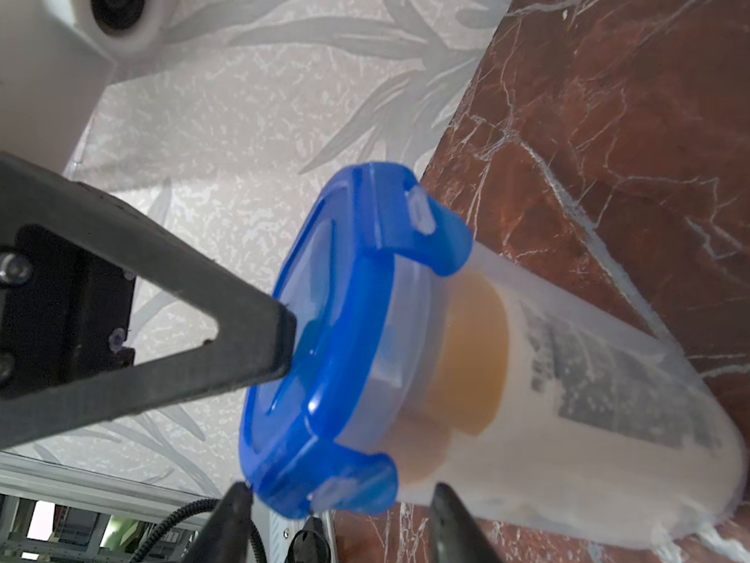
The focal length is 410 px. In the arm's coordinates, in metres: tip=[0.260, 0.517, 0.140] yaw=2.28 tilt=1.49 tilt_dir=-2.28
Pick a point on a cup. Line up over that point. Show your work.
Cup: at (583, 405)
Where the gripper would land: (338, 499)
Offset right in the picture ~ 0.036 m
Offset up in the picture ~ 0.019 m
Picture right, in the arm's axes = (cos(yaw), sin(yaw)) = (cos(2.28), sin(2.28)) = (-0.651, 0.759)
Picture up, in the arm's axes = (-sin(yaw), cos(yaw)) = (-0.759, -0.651)
Move = offset right * picture right + offset up * picture up = 0.036 * (-0.651, 0.759) + 0.019 * (-0.759, -0.651) = (-0.038, 0.015) m
Goal = tip + move = (0.260, 0.517) + (-0.038, 0.015) = (0.222, 0.532) m
Length of the move = sqrt((-0.038)**2 + 0.015**2) = 0.041 m
Already lined up (within 0.02 m)? 0.041 >= 0.02, so no
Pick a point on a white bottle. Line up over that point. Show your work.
White bottle: at (470, 366)
Where the gripper would land: (338, 499)
Offset right in the picture ~ 0.036 m
Offset up in the picture ~ 0.015 m
Picture right, in the arm's axes = (cos(yaw), sin(yaw)) = (cos(2.28), sin(2.28)) = (-0.651, 0.759)
Picture up, in the arm's axes = (-sin(yaw), cos(yaw)) = (-0.759, -0.651)
Move = offset right * picture right + offset up * picture up = 0.036 * (-0.651, 0.759) + 0.015 * (-0.759, -0.651) = (-0.035, 0.018) m
Goal = tip + move = (0.260, 0.517) + (-0.035, 0.018) = (0.225, 0.535) m
Length of the move = sqrt((-0.035)**2 + 0.018**2) = 0.039 m
Already lined up (within 0.02 m)? 0.039 >= 0.02, so no
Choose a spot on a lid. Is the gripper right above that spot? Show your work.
Lid: at (333, 335)
Where the gripper would land: (338, 499)
Offset right in the picture ~ 0.031 m
Offset up in the picture ~ 0.014 m
Picture right, in the arm's axes = (cos(yaw), sin(yaw)) = (cos(2.28), sin(2.28)) = (-0.651, 0.759)
Picture up, in the arm's axes = (-sin(yaw), cos(yaw)) = (-0.759, -0.651)
Move = offset right * picture right + offset up * picture up = 0.031 * (-0.651, 0.759) + 0.014 * (-0.759, -0.651) = (-0.031, 0.014) m
Goal = tip + move = (0.260, 0.517) + (-0.031, 0.014) = (0.229, 0.531) m
Length of the move = sqrt((-0.031)**2 + 0.014**2) = 0.034 m
Lined up (within 0.02 m)? 0.034 >= 0.02, so no
